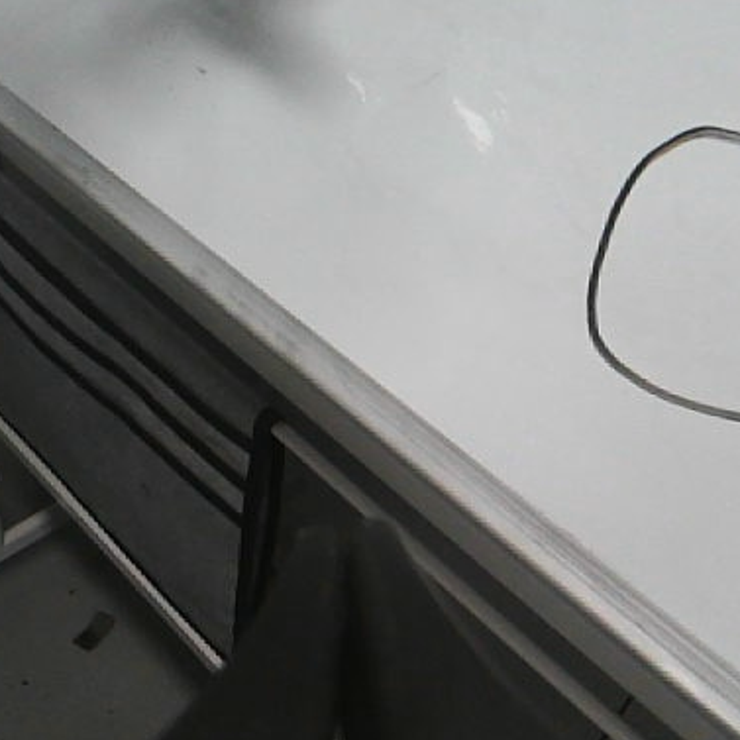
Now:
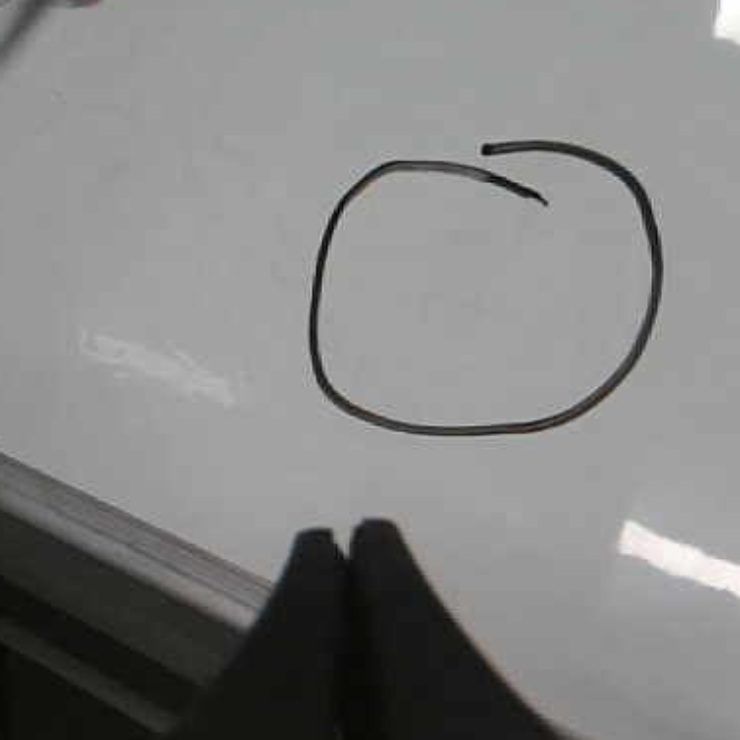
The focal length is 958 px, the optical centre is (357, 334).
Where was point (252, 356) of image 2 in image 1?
[531, 292]
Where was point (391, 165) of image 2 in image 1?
[705, 130]
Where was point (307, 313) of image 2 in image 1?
[591, 263]
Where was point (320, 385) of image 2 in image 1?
[591, 335]
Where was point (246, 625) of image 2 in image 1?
[492, 523]
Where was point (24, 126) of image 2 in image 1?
[348, 15]
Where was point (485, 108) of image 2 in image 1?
out of view
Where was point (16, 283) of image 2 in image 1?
[328, 173]
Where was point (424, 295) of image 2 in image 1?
[710, 273]
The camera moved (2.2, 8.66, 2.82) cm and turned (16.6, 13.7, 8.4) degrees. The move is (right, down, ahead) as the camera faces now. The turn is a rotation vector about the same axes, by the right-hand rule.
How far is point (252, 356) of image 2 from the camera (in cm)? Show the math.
Match in image 1: (531, 292)
Lens distortion: small
With the camera's turn undone = (531, 292) rotated by (-16.6, -13.7, -8.4) degrees = (313, 565)
Disparity in y = 565 - 356 = 209 px
Pixels from centre = 565 - 334 = 231 px
Depth = (focal length · move down - pixels from centre · move ahead) / disparity = (958 · 8.66 - 231 · 2.82) / 209 = (8296.28 - 651.42) / 209 = 7644.86 / 209 = 36.6 cm
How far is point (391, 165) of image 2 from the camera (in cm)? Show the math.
Match in image 1: (705, 130)
Lens distortion: small
With the camera's turn undone = (705, 130) rotated by (-16.6, -13.7, -8.4) degrees = (446, 385)
Disparity in y = 385 - 165 = 220 px
Pixels from centre = 385 - 334 = 51 px
Depth = (focal length · move down - pixels from centre · move ahead) / disparity = (958 · 8.66 - 51 · 2.82) / 220 = (8296.28 - 143.82) / 220 = 8152.46 / 220 = 37.1 cm
